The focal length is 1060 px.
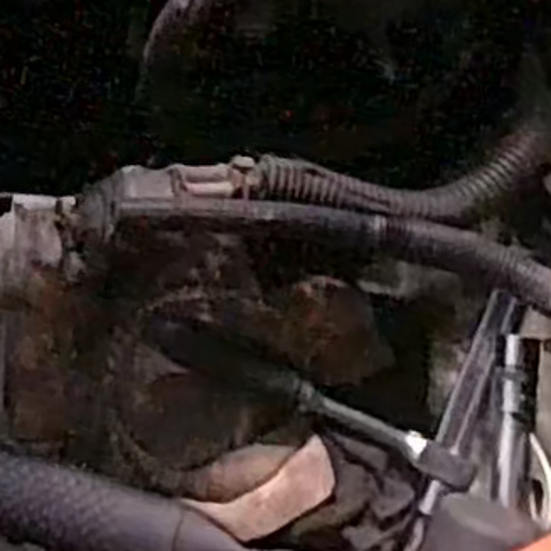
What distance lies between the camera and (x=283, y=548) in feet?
1.248

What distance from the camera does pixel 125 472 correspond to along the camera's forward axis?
405 millimetres

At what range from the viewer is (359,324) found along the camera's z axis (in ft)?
1.297

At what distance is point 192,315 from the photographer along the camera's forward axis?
38.8 centimetres

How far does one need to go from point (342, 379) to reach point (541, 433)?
0.085 metres

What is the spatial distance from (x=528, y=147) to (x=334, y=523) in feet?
0.515

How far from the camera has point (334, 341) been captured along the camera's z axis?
1.274ft

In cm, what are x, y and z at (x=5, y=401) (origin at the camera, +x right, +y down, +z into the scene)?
(-10.4, 4.9, 40.8)

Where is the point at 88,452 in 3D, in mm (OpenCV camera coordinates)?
(-72, 67, 409)

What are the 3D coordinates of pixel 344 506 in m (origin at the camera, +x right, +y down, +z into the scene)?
(0.023, 0.079, 0.383)

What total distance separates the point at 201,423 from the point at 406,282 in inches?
3.89

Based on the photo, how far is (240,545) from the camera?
1.242 feet

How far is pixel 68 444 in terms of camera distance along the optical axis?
1.345ft

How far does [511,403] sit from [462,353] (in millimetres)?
26

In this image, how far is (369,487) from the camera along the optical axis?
389 millimetres

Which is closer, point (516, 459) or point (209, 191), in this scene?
point (209, 191)

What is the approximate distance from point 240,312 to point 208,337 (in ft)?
0.050

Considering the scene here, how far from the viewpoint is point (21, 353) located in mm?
410
